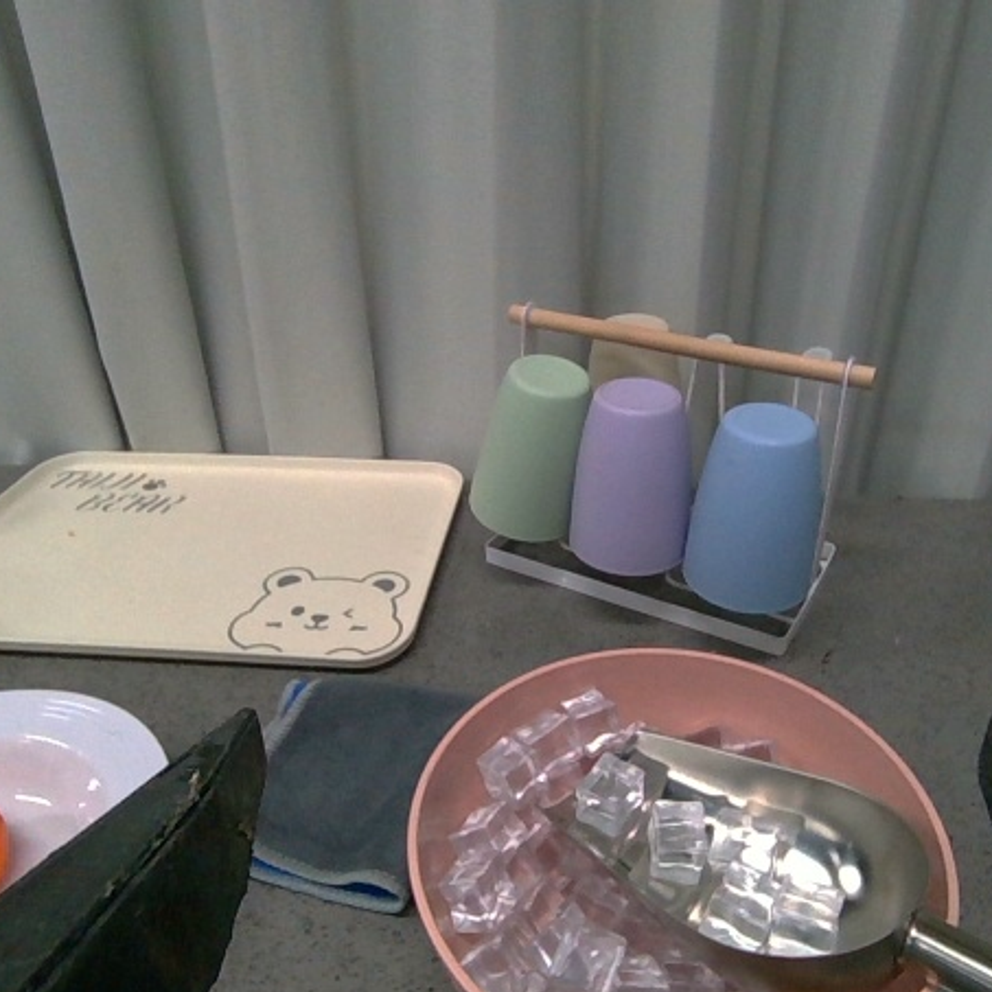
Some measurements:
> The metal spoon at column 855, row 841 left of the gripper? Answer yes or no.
No
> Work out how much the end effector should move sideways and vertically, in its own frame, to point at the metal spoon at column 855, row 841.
Right by 10.9 centimeters / down by 18.5 centimeters
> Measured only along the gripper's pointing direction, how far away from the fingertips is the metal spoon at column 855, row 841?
14.3 centimeters
